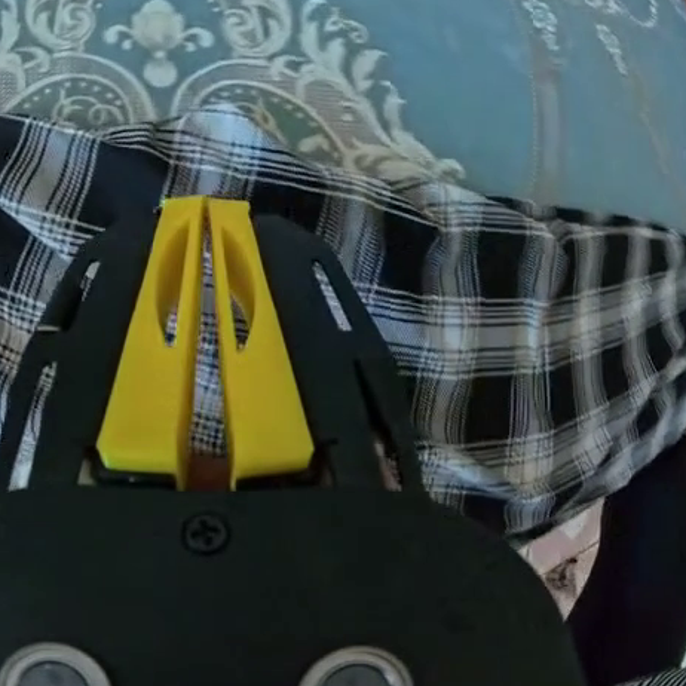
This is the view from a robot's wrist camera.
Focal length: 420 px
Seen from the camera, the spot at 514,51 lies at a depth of 28.5 centimetres.
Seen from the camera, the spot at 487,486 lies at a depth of 28.5 centimetres.
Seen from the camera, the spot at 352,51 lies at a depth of 23.1 centimetres.
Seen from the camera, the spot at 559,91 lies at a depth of 30.7 centimetres.
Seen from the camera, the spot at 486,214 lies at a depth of 26.5 centimetres.
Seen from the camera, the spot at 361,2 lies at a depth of 22.9 centimetres.
